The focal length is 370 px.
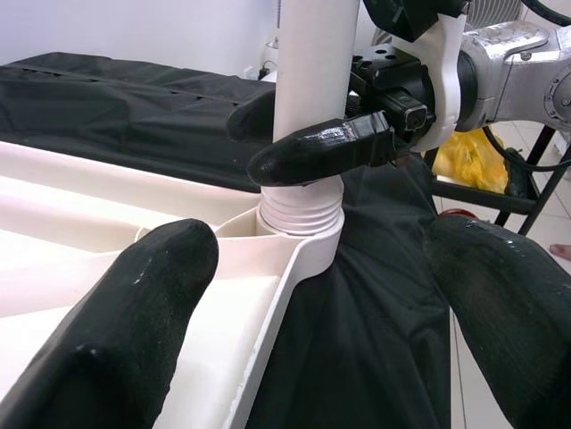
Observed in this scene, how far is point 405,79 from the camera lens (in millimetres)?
192

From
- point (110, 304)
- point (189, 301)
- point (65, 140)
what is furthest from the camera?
point (65, 140)

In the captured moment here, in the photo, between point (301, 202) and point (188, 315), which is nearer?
point (188, 315)

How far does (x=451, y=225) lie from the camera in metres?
0.091

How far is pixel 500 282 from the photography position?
2.83 inches

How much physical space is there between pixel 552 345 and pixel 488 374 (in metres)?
0.019

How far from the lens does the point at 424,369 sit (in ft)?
0.588

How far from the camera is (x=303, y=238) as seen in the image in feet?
0.701

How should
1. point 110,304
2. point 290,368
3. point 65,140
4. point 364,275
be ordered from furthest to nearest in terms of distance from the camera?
point 65,140 > point 364,275 > point 290,368 > point 110,304

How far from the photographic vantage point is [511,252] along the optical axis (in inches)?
2.87

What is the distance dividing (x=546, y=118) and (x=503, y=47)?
0.177 ft

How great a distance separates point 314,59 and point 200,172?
0.647 ft

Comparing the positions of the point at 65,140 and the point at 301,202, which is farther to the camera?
the point at 65,140

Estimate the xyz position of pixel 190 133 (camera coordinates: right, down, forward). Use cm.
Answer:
(-11.0, -8.9, 40.3)

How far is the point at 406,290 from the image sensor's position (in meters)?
0.224

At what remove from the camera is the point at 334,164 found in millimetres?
176

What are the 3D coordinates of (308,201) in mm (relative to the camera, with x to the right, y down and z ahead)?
(11, -7, 207)

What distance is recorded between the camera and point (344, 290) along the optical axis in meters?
0.221

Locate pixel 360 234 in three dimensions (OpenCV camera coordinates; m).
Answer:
(0.053, 0.016, 0.270)

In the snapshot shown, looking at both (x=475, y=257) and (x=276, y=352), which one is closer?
(x=475, y=257)

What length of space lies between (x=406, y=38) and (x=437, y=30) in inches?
0.59

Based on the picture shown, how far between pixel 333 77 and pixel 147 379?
15.1cm
